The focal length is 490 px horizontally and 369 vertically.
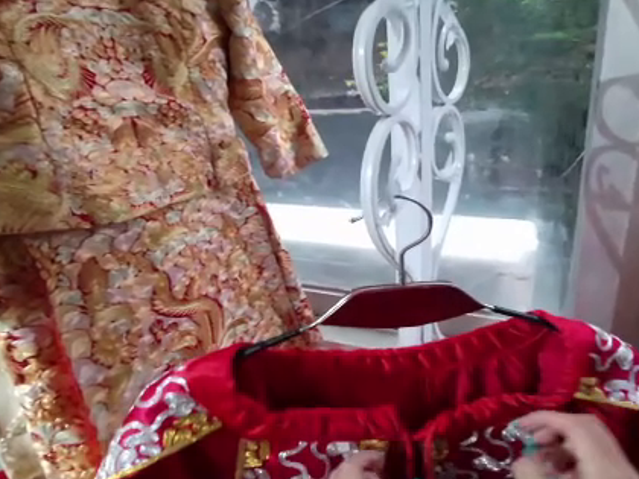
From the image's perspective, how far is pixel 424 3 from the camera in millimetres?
315

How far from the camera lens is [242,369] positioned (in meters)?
0.384

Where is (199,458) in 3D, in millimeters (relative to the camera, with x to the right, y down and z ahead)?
(-91, 223, 412)

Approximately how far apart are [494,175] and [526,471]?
0.476 metres

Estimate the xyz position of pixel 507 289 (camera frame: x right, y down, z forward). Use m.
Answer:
(0.302, 0.104, 0.772)

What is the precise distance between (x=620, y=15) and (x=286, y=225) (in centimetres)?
63.0

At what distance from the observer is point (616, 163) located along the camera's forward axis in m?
0.571

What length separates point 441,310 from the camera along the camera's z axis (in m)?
0.407

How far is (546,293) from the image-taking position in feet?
2.385

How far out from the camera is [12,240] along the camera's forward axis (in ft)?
1.500

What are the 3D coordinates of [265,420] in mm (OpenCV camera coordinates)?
(-36, 170, 372)

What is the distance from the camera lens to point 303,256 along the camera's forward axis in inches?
35.68

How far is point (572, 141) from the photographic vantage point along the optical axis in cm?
59.4

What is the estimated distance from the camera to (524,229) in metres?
1.271
